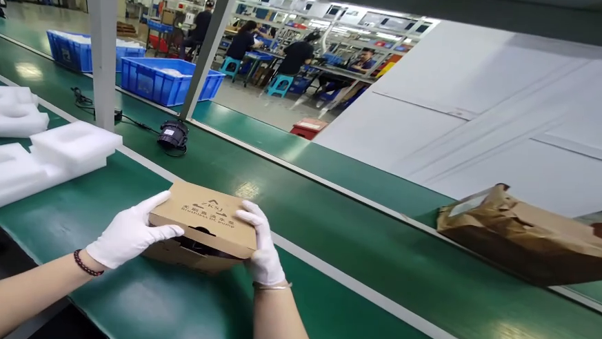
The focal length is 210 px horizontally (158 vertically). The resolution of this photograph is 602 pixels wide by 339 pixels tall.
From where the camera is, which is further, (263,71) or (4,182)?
(263,71)

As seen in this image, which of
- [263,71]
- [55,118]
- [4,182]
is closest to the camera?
[4,182]

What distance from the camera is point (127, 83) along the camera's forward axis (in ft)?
2.96

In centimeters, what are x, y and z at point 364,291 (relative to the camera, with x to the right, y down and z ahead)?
(12.9, 34.3, 56.7)

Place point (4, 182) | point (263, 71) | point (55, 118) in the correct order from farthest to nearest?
point (263, 71) > point (55, 118) > point (4, 182)

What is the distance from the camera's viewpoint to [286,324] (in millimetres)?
306

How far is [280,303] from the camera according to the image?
318 mm

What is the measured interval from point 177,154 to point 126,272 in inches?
20.52

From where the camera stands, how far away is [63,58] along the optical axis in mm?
835

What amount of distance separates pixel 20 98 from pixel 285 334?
978 mm

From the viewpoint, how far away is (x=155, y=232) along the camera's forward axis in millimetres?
221

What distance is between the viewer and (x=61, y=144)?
29.4 centimetres

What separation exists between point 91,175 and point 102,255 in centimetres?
38.2

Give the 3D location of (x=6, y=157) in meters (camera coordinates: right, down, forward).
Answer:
(-0.540, -0.058, 0.222)

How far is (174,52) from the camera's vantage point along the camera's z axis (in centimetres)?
450.9

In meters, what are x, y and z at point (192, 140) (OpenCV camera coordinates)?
(-0.378, -0.173, 0.820)

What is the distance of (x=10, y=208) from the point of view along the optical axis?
21.0cm

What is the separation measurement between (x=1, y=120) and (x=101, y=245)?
61.9cm

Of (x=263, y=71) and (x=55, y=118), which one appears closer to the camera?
(x=55, y=118)

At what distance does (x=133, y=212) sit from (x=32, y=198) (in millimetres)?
341

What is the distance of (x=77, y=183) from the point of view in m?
0.35

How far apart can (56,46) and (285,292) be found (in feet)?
5.58
